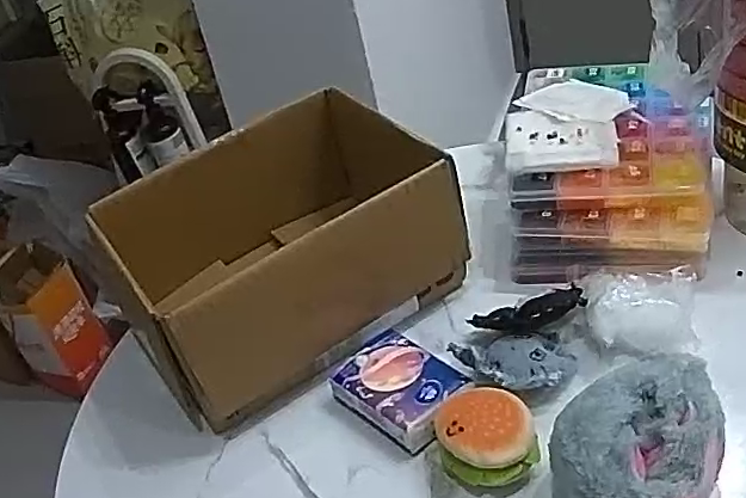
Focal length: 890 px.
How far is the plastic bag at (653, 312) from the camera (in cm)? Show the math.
True size: about 6.0 cm
Edge pixels: (586, 315), (691, 311)
Size in the image = sqrt((691 - 586)^2 + (315 - 311)^2) = 105 px
Distance from the camera = focal length * true size / size in the image = 890 * 6.0 / 105 = 50.9 cm
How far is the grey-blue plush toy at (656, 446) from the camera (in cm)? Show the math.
True size: about 8.1 cm
Edge pixels: (549, 446), (722, 446)
Size in the image = 722 - 549 = 173 px
Distance from the camera = focal length * true size / size in the image = 890 * 8.1 / 173 = 41.7 cm
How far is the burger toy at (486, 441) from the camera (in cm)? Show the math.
True size: about 5.6 cm
Edge pixels: (476, 387), (496, 489)
Size in the image = sqrt((496 - 476)^2 + (489 - 387)^2) = 104 px
Distance from the camera = focal length * true size / size in the image = 890 * 5.6 / 104 = 47.9 cm
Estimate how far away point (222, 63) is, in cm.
123.1
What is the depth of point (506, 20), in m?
2.068
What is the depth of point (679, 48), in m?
0.538
